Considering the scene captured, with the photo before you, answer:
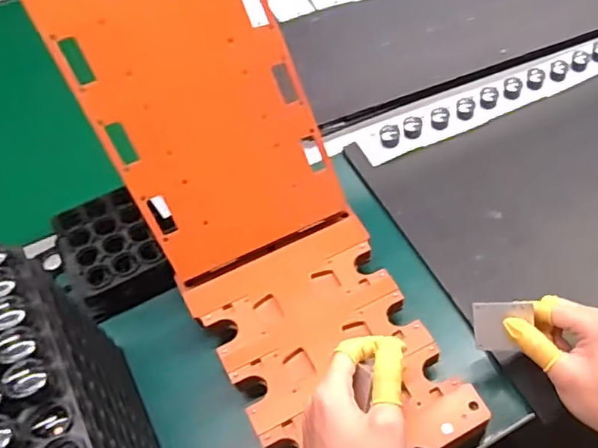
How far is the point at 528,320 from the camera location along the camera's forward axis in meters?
0.399

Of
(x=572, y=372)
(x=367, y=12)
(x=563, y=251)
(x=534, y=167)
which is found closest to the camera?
(x=572, y=372)

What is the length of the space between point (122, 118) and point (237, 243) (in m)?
0.126

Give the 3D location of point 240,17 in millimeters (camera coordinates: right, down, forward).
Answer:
(-37, -156, 494)

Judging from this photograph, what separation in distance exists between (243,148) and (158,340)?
0.186m

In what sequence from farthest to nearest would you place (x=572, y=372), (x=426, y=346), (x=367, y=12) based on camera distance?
(x=367, y=12)
(x=426, y=346)
(x=572, y=372)

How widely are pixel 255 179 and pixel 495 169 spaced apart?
0.823ft

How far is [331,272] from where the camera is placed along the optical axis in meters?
0.510

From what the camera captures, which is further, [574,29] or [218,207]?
[574,29]

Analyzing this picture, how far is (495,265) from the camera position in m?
0.514

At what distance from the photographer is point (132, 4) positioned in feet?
1.558

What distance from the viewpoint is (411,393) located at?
0.429m

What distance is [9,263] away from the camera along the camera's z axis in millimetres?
395

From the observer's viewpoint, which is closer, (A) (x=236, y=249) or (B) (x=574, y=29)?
(A) (x=236, y=249)

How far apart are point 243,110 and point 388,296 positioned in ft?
0.633

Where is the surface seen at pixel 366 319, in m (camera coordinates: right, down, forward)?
(0.060, 0.083, 0.477)

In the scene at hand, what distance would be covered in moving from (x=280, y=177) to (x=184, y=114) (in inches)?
3.44

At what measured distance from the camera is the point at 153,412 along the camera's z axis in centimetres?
49.5

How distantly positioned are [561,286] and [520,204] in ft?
0.332

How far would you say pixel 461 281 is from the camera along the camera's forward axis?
0.511 meters

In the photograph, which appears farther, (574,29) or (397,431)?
(574,29)

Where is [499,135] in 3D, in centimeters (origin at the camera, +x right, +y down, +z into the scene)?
(22.4, -9.7, 61.3)

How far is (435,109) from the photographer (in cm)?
63.0
